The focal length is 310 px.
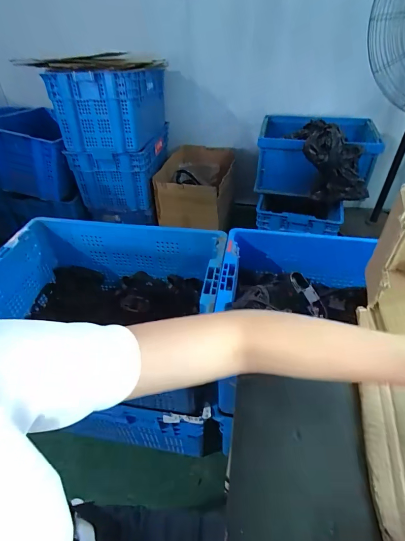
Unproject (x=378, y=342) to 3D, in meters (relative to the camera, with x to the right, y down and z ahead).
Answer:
(0.154, 0.063, 0.270)

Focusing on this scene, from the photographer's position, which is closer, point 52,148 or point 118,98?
point 118,98

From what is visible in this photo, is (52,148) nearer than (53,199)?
Yes

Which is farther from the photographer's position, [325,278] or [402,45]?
[402,45]

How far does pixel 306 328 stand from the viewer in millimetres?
292

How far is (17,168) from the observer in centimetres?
144.4

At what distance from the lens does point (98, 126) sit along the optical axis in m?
1.30

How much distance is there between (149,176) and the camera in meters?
1.50

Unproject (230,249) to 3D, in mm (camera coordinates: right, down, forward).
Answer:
(70, -52, 770)

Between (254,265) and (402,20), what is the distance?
1172 mm

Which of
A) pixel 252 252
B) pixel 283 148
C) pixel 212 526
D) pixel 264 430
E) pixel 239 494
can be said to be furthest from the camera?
pixel 283 148

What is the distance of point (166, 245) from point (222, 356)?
63.1 centimetres

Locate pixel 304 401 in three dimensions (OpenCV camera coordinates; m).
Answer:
(0.110, 0.141, 0.333)

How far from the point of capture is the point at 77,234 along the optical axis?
90.8 centimetres

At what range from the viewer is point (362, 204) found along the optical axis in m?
1.97

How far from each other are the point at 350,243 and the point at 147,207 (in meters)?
1.10

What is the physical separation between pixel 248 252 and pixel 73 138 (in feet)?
3.23

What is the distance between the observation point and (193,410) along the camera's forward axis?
773 mm

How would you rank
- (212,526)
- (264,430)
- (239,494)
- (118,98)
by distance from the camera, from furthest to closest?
(118,98), (212,526), (264,430), (239,494)

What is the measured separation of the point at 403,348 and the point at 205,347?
16.7 cm

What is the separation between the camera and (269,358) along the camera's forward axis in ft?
0.96

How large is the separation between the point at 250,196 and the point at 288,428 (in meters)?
1.73

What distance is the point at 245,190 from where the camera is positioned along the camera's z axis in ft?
6.30
